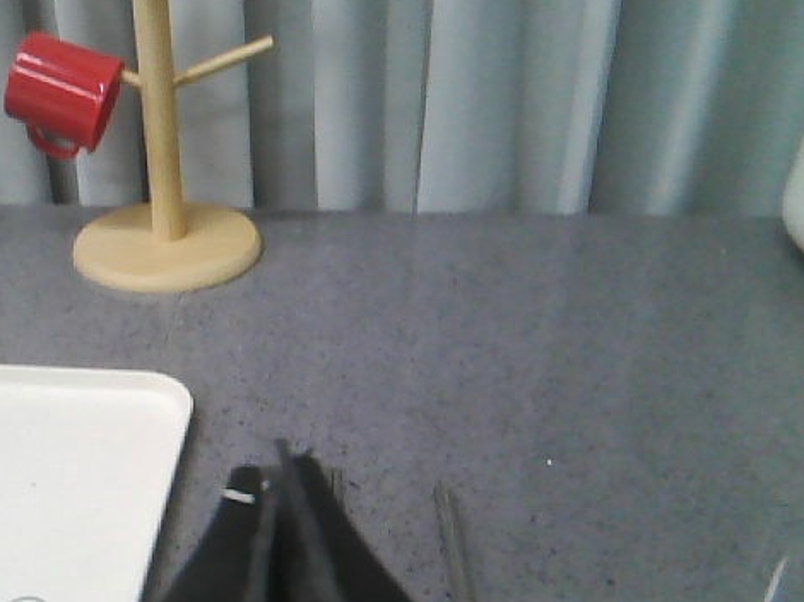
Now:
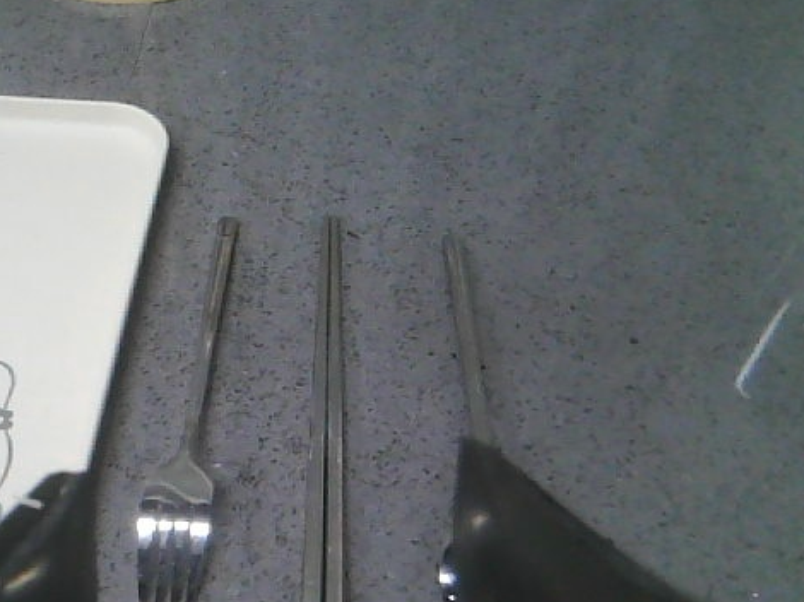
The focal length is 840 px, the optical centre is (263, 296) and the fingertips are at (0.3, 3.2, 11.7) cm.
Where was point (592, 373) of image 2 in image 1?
out of view
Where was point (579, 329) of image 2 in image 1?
[560, 570]
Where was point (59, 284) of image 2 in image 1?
[92, 528]
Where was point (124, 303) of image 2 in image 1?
[149, 545]
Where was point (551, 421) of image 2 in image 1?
out of view
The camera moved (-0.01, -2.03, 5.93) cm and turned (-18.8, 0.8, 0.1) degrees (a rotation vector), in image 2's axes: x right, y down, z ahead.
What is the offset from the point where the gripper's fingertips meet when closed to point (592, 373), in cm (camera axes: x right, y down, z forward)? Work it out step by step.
Same point in image 1: out of view, so can't triangulate
Depth ~ 33.5 cm
Right of the camera = (x - centre x) * depth / focal length = (592 - 263) * 33.5 / 840 = 13.1 cm
Down from the camera = (y - centre y) * depth / focal length = (373 - 296) * 33.5 / 840 = 3.1 cm
Offset = (right, down, depth) - fingertips = (13.1, 3.1, 33.5) - (0.3, 3.2, 11.7) = (12.8, -0.1, 21.8) cm
Between the fingers? no
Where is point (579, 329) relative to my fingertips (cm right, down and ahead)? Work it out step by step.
Same point in image 1: (560, 570)
Lens distortion: small
With the camera's turn undone = (560, 570) rotated by (18.8, -0.8, -0.1) degrees = (533, 284)
Shift in x = 533 - 579 = -46 px
Pixels from centre = 533 - 263 = 270 px
Depth = (focal length * move right - pixels from centre * move ahead) / shift = (840 * (-0.01) - 270 * 5.93) / (-46) = (-8.4 - 1601.1) / (-46) = -1609.5 / (-46) = 35.0 cm
Right of the camera = (x - centre x) * depth / focal length = (579 - 263) * 35.0 / 840 = 13.2 cm
Down from the camera = (y - centre y) * depth / focal length = (329 - 296) * 35.0 / 840 = 1.4 cm
Offset = (right, down, depth) - fingertips = (13.2, 1.4, 35.0) - (0.3, 3.2, 11.7) = (12.9, -1.8, 23.3) cm
Between the fingers? no
